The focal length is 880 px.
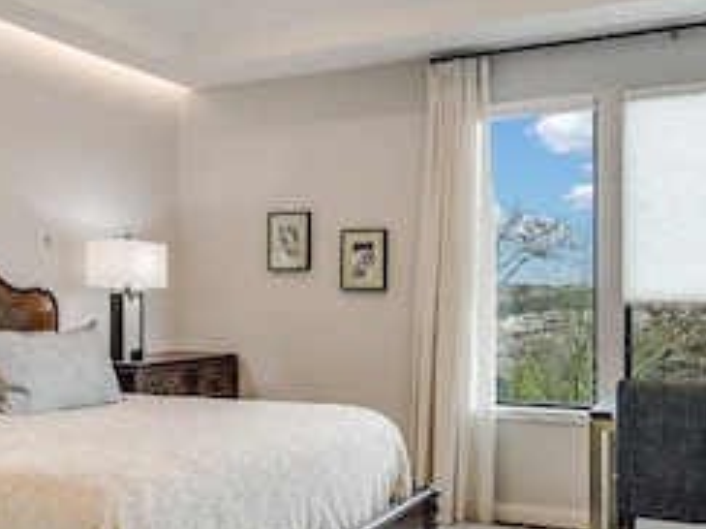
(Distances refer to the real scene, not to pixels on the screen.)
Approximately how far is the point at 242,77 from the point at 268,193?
30.9 inches

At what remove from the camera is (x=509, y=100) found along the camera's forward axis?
17.6ft

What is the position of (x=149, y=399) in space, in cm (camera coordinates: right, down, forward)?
(-102, 68, 437)

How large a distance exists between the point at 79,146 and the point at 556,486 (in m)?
3.53

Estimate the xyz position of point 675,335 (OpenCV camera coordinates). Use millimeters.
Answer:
(1797, 405, 4943)

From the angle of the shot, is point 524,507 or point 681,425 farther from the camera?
point 524,507

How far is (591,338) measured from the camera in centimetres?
516

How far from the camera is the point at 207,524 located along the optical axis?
98.9 inches

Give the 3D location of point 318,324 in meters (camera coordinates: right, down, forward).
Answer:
(-0.24, 0.41, 5.86)

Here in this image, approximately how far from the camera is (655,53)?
5.02m

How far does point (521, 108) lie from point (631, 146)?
0.70 m

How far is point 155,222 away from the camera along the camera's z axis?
20.0 feet

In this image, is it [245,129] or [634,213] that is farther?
[245,129]

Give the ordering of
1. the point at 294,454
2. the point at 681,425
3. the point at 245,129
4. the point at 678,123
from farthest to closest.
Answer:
the point at 245,129 > the point at 678,123 > the point at 681,425 > the point at 294,454

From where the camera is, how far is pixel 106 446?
2.89m

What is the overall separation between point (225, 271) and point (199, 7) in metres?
1.77

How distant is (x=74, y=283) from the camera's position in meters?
5.37

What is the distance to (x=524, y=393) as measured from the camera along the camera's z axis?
5.35 m

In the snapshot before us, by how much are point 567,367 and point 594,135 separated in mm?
1373

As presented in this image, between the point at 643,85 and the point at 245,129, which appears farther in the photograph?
the point at 245,129

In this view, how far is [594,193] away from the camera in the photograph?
518cm

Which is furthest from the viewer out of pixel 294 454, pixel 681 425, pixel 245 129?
pixel 245 129

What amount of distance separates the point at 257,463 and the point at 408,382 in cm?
275
